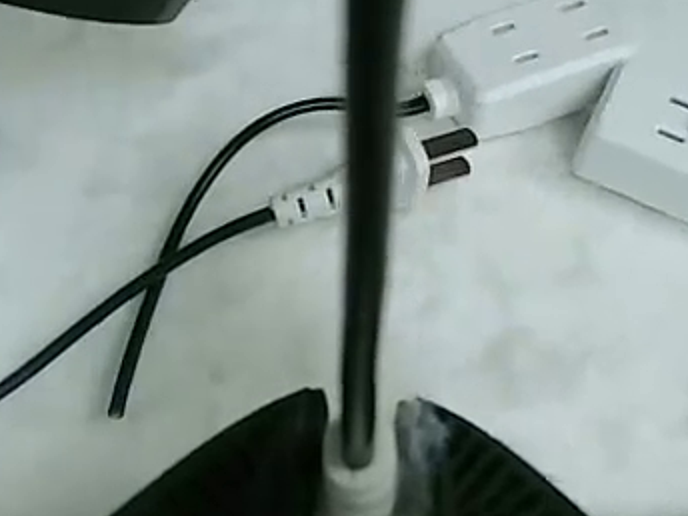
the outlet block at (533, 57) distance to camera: 23.8 centimeters
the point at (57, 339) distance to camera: 20.5 centimeters
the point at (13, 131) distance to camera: 24.0 centimeters
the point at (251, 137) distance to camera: 22.7 centimeters
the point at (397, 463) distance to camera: 12.3 centimeters
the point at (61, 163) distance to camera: 23.5 centimeters
